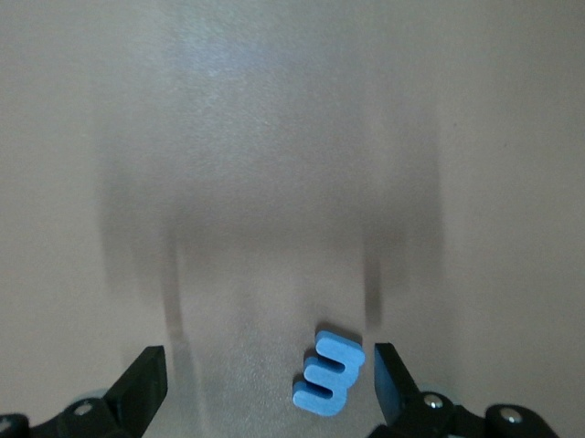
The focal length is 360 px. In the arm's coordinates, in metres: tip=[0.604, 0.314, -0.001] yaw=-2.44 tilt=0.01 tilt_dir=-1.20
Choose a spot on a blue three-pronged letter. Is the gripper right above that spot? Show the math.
Blue three-pronged letter: at (329, 369)
Going straight down, the gripper lands at: (271, 345)
Gap right in the picture: about 0.026 m
Gap up in the picture: about -0.009 m
Picture right, in the arm's axes = (cos(yaw), sin(yaw)) = (cos(-2.44), sin(-2.44)) = (-0.764, -0.645)
Picture up, in the arm's axes = (-sin(yaw), cos(yaw)) = (0.645, -0.764)
Move = gap right * picture right + gap up * picture up = 0.026 * (-0.764, -0.645) + (-0.009) * (0.645, -0.764) = (-0.026, -0.010) m
New position = tip + move = (0.604, 0.314) + (-0.026, -0.010) = (0.578, 0.304) m
Length of the move = sqrt((-0.026)^2 + (-0.010)^2) = 0.028 m
Lined up (within 0.02 m)? 0.028 >= 0.02, so no
